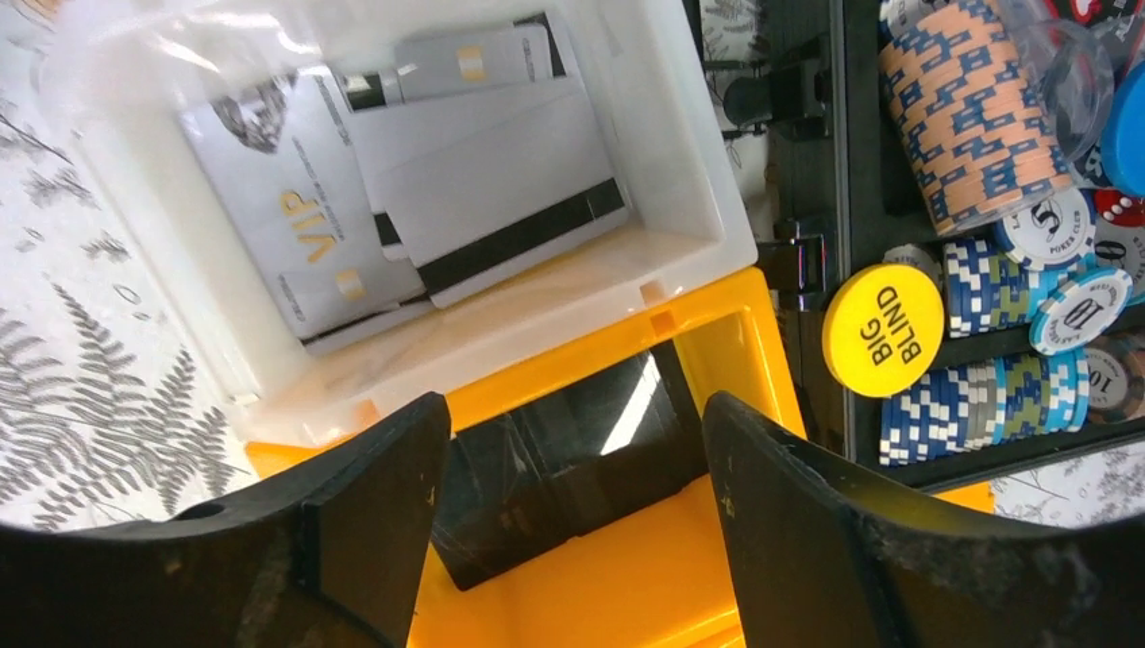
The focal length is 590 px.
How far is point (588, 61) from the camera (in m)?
0.216
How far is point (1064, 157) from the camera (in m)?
0.193
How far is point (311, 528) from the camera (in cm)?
7.4
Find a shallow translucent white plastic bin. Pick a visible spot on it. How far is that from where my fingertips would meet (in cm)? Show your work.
Where the fingertips would meet: at (574, 402), depth ~ 14.9 cm
Shallow translucent white plastic bin: at (128, 73), depth ~ 15.9 cm
Ahead = object depth - fingertip depth = 15.9 - 14.9 = 1.0 cm
Right of the fingertips ~ -12.3 cm
Down from the fingertips ~ -8.9 cm
Straight-line distance = sqrt(ahead**2 + right**2 + down**2) = sqrt(1.0**2 + (-12.3)**2 + (-8.9)**2) = 15.2 cm
